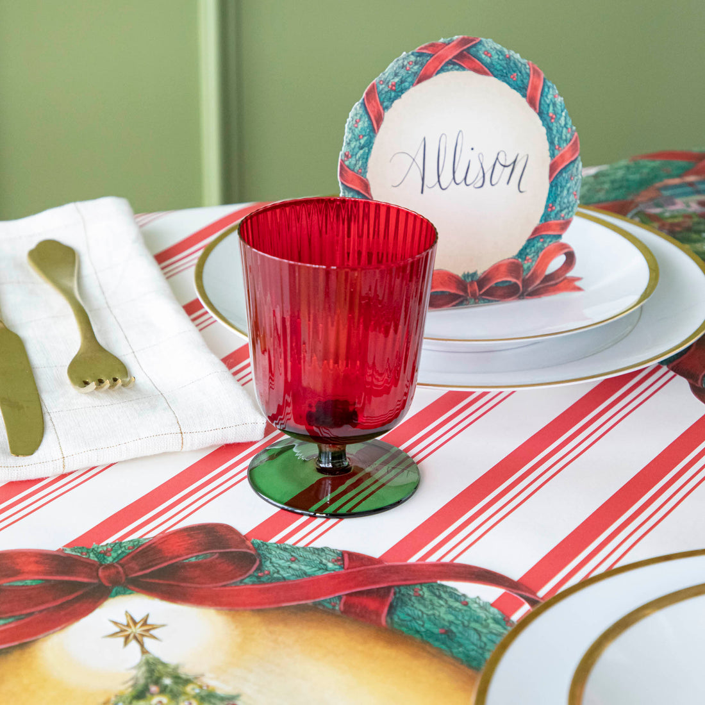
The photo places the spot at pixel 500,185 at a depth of 0.641 meters.
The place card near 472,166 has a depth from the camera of 0.633 meters.
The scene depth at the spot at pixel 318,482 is 0.530 meters.
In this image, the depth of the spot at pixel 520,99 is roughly 0.627 meters.
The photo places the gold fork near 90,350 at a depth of 0.602 meters.
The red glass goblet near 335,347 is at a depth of 0.490 meters.
